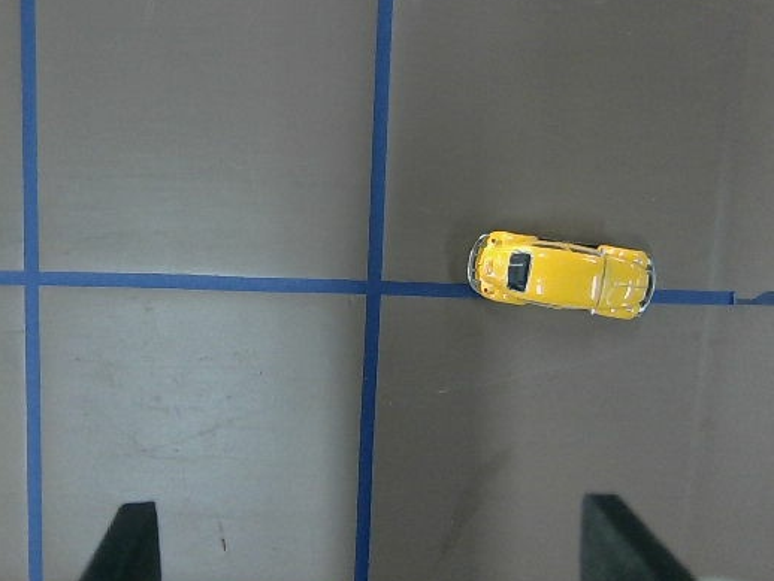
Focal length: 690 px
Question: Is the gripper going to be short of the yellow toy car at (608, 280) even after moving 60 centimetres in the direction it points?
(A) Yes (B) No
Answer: (B)

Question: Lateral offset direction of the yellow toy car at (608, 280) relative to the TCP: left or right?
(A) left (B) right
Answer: (B)

